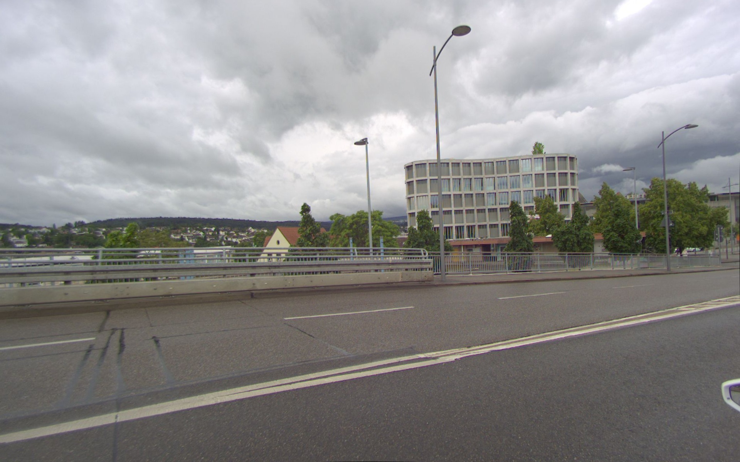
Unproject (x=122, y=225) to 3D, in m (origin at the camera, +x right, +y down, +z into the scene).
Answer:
(-7.58, -0.24, 11.48)

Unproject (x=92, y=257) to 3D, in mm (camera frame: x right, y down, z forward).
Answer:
(-7630, 615, 10340)

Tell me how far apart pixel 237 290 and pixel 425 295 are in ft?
16.4

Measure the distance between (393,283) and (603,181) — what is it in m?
62.7

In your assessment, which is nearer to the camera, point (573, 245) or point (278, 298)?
point (278, 298)

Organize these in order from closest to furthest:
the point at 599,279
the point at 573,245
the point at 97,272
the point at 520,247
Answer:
the point at 97,272
the point at 599,279
the point at 520,247
the point at 573,245

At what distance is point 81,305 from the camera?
8215mm

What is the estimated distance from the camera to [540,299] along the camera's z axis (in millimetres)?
9479

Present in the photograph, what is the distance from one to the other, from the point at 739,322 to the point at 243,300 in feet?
34.7

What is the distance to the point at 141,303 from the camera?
8.68 meters

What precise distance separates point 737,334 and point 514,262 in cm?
1490

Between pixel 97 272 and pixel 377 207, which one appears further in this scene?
pixel 377 207

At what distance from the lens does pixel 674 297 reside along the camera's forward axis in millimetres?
9809

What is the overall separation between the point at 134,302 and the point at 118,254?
3.00 m

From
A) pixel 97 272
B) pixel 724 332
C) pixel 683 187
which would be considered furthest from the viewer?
pixel 683 187

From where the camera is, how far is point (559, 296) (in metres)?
9.94

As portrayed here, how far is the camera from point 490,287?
1226cm

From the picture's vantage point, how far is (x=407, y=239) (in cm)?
1771

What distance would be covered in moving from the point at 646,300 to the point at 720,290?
4311mm

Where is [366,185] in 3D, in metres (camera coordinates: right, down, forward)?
(-0.26, -2.03, 16.54)

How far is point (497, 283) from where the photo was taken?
13.5 m

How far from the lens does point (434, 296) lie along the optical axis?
10115 mm

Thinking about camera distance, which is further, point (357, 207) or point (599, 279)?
point (357, 207)
